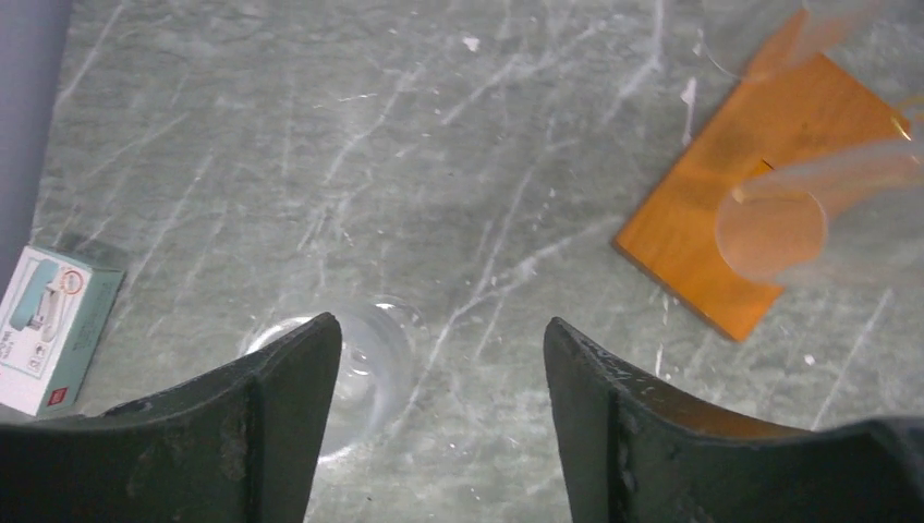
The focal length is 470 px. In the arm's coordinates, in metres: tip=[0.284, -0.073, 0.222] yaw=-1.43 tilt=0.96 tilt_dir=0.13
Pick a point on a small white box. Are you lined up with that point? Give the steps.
Small white box: pixel (62, 289)
Going straight down, the gripper lands at: (448, 306)
Offset right in the picture ≈ -0.276 m
Offset up in the picture ≈ 0.009 m
Picture right, in the arm's axes = (cos(yaw), sin(yaw)) = (cos(-1.43), sin(-1.43)) = (0.140, -0.990)
Picture up, in the arm's axes = (-sin(yaw), cos(yaw)) = (0.990, 0.140)
Move = offset right × picture right + offset up × picture up = -0.276 × (0.140, -0.990) + 0.009 × (0.990, 0.140) = (-0.030, 0.275) m
Goal = tip + move = (0.284, -0.073) + (-0.030, 0.275) = (0.254, 0.202) m
Length of the move = √((-0.030)² + 0.275²) = 0.277 m
Lined up (within 0.02 m)? 0.277 ≥ 0.02, so no
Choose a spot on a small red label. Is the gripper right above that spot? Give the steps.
Small red label: pixel (59, 392)
Going straight down, the gripper lands at: (448, 306)
Offset right in the picture ≈ -0.286 m
Offset up in the picture ≈ -0.067 m
Picture right, in the arm's axes = (cos(yaw), sin(yaw)) = (cos(-1.43), sin(-1.43)) = (0.140, -0.990)
Picture up, in the arm's axes = (-sin(yaw), cos(yaw)) = (0.990, 0.140)
Move = offset right × picture right + offset up × picture up = -0.286 × (0.140, -0.990) + (-0.067) × (0.990, 0.140) = (-0.106, 0.274) m
Goal = tip + move = (0.284, -0.073) + (-0.106, 0.274) = (0.178, 0.201) m
Length of the move = √((-0.106)² + 0.274²) = 0.294 m
Lined up (within 0.02 m)? 0.294 ≥ 0.02, so no
